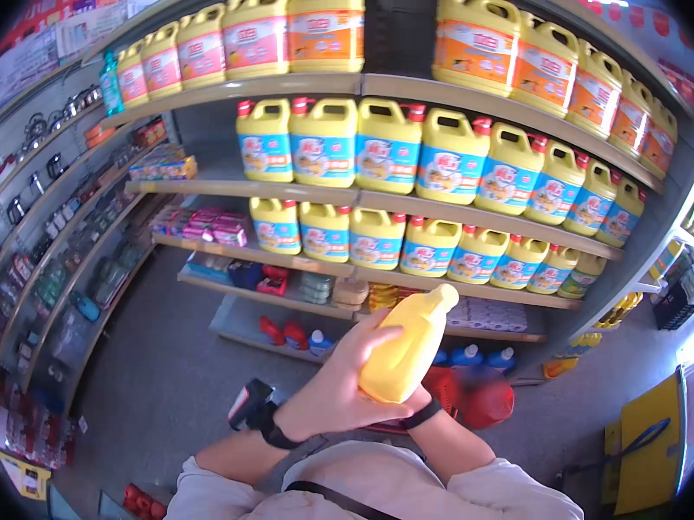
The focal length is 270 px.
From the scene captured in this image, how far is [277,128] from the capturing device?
1.772 ft

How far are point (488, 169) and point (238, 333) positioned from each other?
143.4 cm

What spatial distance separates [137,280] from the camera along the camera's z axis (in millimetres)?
1746

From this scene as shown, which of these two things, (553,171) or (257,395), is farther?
(553,171)

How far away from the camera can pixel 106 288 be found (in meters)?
1.43

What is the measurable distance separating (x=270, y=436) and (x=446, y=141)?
59.2 cm

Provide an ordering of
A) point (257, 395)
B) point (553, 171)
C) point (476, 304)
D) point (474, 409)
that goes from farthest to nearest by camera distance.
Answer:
point (474, 409), point (476, 304), point (553, 171), point (257, 395)

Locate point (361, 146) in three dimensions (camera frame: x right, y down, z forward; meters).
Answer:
(0.033, -0.255, 0.560)

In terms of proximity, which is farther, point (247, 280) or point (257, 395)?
point (247, 280)

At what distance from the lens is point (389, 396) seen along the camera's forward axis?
10.21 inches

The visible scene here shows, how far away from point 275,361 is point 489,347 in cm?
122.0

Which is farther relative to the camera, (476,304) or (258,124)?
(476,304)

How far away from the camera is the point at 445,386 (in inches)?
47.88

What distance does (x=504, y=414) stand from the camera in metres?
1.10

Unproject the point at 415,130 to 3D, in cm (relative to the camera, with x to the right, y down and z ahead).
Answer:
(14.5, -27.2, 50.1)

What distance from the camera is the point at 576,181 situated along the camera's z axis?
1.501 feet

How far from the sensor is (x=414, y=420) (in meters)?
0.35

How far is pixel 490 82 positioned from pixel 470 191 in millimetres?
267

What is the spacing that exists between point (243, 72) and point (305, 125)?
192 mm

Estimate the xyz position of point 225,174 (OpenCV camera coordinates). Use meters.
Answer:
(-0.690, -0.489, 1.352)

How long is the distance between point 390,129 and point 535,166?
35.2cm

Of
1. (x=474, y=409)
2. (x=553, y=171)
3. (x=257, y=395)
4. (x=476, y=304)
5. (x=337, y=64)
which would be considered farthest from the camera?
(x=474, y=409)

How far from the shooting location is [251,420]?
26.3 centimetres
